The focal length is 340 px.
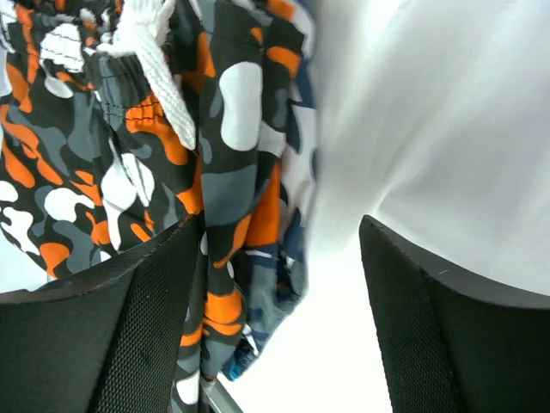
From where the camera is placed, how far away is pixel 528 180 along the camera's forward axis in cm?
12.6

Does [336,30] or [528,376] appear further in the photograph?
[336,30]

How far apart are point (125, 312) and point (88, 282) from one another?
0.01 metres

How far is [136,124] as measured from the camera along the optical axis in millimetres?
150

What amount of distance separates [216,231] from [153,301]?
0.175 ft

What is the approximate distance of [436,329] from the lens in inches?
3.19

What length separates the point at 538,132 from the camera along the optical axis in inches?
4.82

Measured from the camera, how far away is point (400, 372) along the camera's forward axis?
104 millimetres

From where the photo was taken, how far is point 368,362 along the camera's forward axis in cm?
18.1

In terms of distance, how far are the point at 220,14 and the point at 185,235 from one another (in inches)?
3.15

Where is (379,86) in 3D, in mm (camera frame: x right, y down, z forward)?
(48, -57, 158)

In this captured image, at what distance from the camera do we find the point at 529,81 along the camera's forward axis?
4.81 inches

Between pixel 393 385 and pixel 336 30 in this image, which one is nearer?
pixel 393 385

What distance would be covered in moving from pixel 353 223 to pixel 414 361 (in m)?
0.09

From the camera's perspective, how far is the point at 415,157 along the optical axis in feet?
0.50

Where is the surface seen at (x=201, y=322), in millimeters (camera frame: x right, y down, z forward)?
(-40, 60, 177)

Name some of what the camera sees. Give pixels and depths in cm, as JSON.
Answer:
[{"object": "white drawstring", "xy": [159, 94], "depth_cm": 13.6}]

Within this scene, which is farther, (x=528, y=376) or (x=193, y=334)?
(x=193, y=334)
